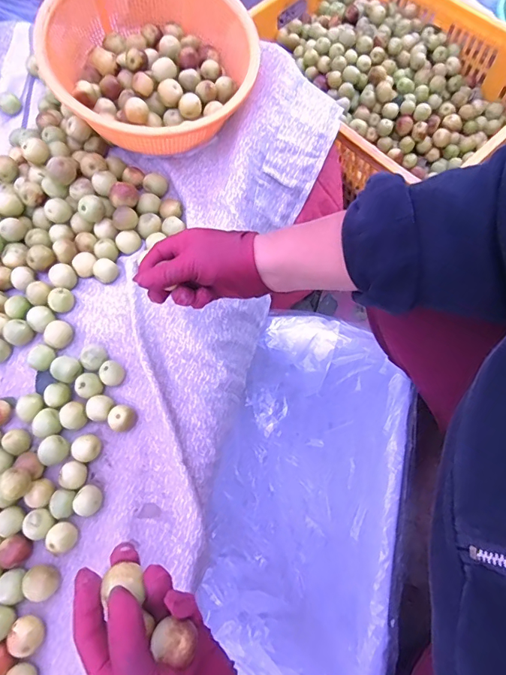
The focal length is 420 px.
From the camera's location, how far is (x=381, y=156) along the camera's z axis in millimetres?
688

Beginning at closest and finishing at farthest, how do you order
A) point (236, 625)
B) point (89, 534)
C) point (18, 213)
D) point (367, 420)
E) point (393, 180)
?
point (393, 180)
point (89, 534)
point (236, 625)
point (18, 213)
point (367, 420)

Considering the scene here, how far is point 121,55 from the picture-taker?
0.566m

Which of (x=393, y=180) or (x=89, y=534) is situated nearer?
(x=393, y=180)

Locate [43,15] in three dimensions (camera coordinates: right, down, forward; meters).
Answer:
(-0.255, -0.392, 0.505)

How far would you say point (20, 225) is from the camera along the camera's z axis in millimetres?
530

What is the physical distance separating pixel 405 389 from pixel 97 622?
426 mm

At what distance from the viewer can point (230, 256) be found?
0.365 metres

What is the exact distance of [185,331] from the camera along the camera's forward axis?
0.472 meters

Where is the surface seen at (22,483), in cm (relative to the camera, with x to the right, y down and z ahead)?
(-22.9, 14.5, 42.5)

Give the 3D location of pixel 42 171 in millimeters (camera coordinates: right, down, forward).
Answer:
(-269, -213, 536)

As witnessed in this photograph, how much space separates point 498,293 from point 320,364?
0.298 metres

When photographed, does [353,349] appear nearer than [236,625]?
No

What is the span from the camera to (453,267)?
1.006 ft

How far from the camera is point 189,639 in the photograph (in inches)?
11.19

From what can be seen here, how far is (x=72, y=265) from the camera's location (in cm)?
52.2

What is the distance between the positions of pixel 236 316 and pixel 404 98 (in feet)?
2.054

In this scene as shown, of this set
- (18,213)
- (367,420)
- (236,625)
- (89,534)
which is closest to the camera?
(89,534)

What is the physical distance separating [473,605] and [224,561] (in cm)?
40.4

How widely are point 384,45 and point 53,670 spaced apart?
42.25 inches

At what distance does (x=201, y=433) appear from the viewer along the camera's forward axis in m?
0.459

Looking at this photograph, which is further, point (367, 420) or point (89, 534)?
point (367, 420)

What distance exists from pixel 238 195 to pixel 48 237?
0.250 m
